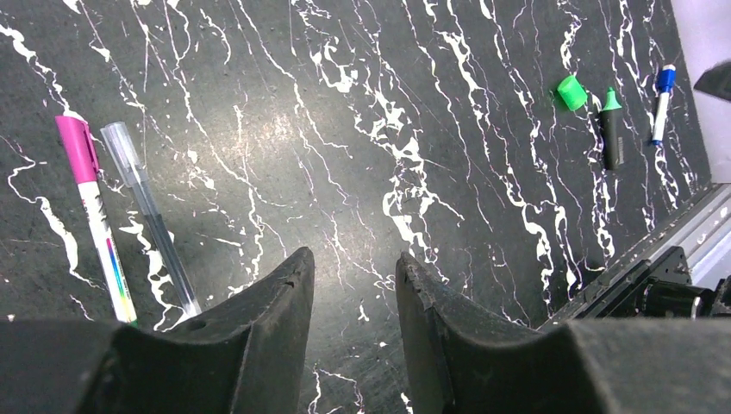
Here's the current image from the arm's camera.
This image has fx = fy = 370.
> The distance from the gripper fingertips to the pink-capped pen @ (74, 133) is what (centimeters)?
Approximately 19.7 cm.
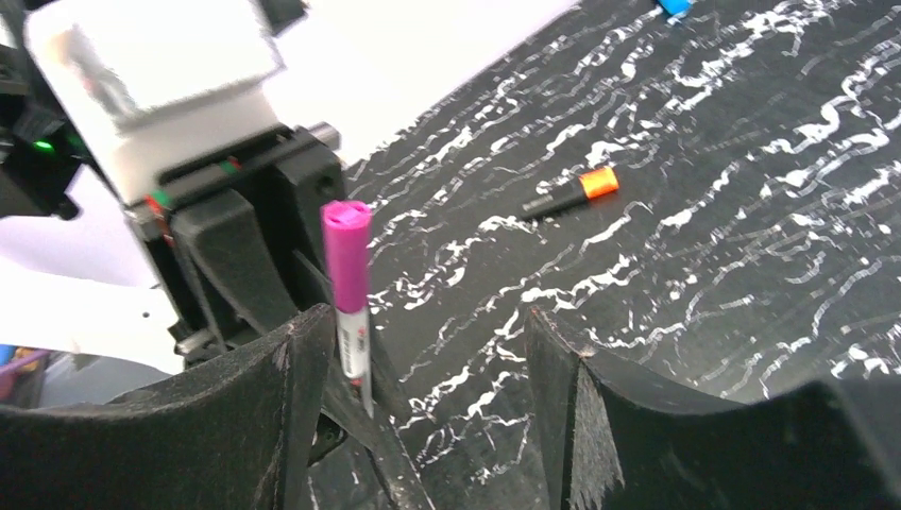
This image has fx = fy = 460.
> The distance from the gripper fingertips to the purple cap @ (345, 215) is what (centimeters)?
Approximately 4.4 cm.
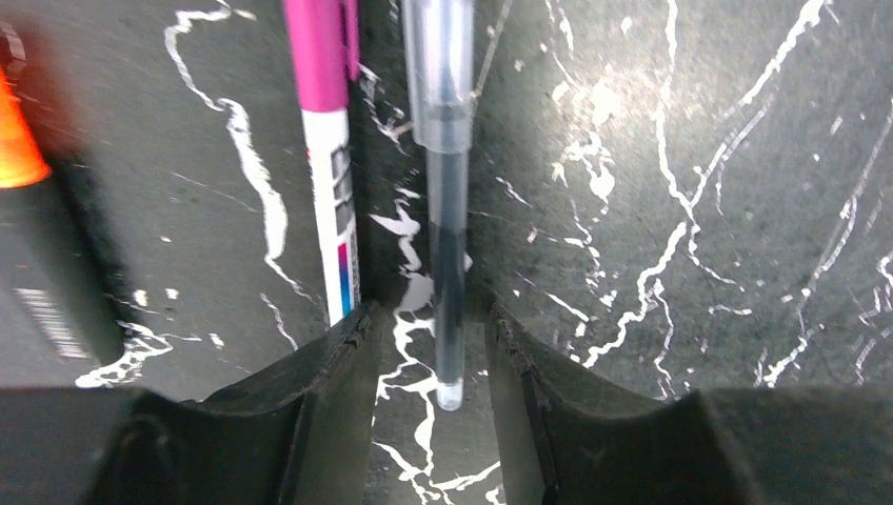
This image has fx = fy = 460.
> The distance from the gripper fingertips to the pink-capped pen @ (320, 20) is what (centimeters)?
Approximately 9.0 cm.
